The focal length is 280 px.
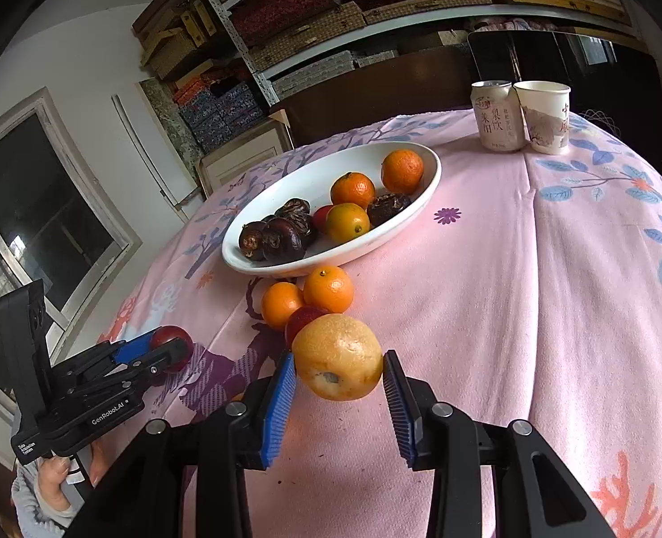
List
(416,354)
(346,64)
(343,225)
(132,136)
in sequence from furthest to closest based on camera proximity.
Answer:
1. (132,136)
2. (346,64)
3. (343,225)
4. (416,354)

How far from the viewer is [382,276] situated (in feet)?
0.691

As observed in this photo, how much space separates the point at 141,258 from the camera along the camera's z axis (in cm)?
118.2

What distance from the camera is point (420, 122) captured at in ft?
1.499

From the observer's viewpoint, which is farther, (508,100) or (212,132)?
(212,132)

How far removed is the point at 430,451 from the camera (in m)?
0.061

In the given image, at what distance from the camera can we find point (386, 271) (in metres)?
0.213

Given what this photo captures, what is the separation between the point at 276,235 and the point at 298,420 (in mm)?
158

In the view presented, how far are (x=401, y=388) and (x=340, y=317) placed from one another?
4.6cm

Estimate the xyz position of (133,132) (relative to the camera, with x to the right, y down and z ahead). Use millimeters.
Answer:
(-1078, -764, 1081)

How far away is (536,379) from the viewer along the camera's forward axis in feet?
0.338

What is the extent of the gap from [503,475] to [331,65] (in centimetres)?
134.5

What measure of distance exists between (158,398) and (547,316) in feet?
1.079

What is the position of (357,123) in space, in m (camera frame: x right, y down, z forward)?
(0.112, -0.642, 1.086)

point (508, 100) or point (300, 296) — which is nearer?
point (300, 296)

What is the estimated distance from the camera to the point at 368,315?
19.0 cm

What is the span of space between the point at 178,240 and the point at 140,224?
970mm

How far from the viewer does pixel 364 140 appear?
1.565ft

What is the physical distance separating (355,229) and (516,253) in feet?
0.414

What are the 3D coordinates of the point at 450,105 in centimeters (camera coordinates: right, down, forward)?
(46.9, -67.0, 89.3)

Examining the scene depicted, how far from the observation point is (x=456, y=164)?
294 millimetres

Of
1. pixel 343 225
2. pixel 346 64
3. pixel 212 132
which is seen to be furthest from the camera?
pixel 212 132

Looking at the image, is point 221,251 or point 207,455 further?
point 221,251
